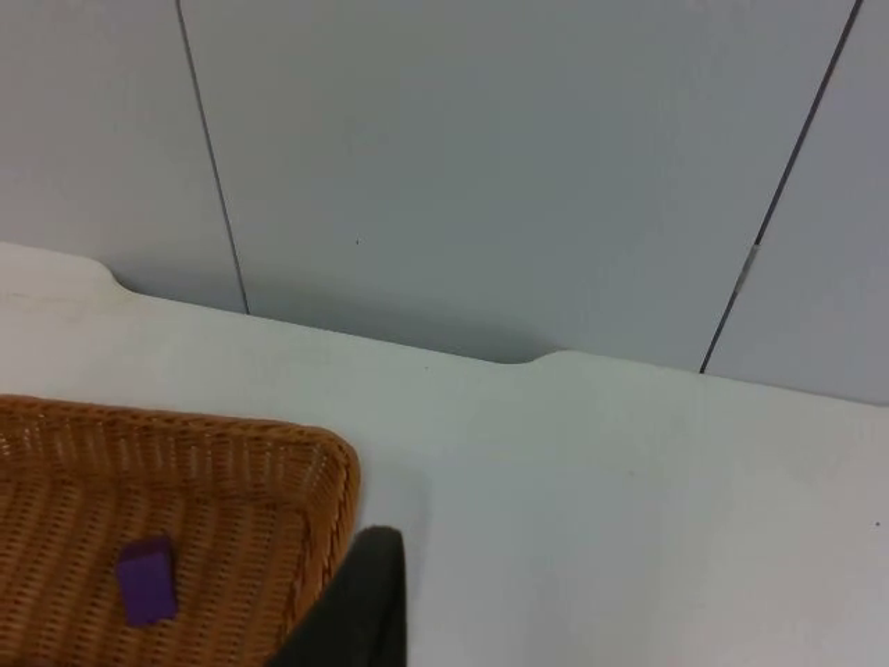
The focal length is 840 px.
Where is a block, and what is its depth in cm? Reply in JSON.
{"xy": [146, 559], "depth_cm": 54.3}
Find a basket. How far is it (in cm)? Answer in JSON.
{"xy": [252, 496], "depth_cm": 61.1}
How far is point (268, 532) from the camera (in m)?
0.595
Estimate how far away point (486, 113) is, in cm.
55.7
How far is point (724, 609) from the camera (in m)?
0.575
